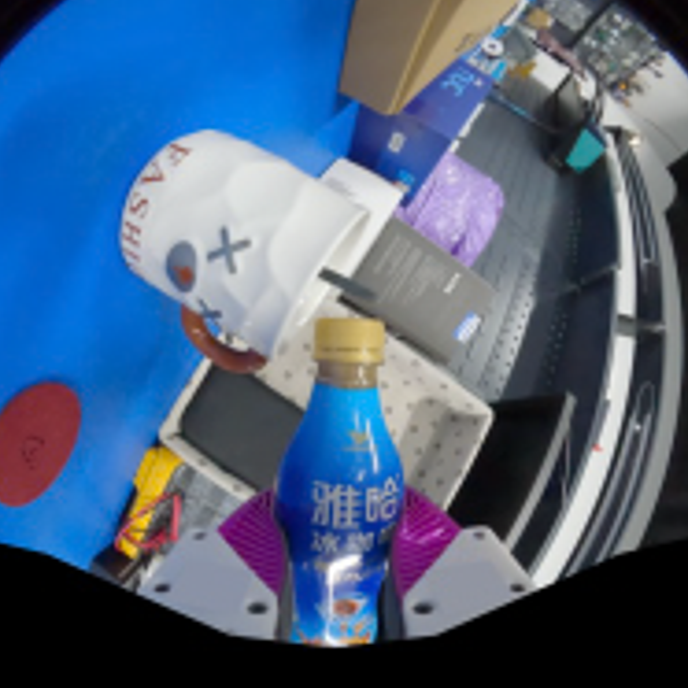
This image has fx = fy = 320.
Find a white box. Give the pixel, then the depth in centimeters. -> 445,390, 50.3 centimetres
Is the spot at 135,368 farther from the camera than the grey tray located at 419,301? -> No.
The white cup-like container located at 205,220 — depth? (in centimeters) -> 12.6 centimetres.
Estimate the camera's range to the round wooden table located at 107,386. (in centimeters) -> Round wooden table not visible.
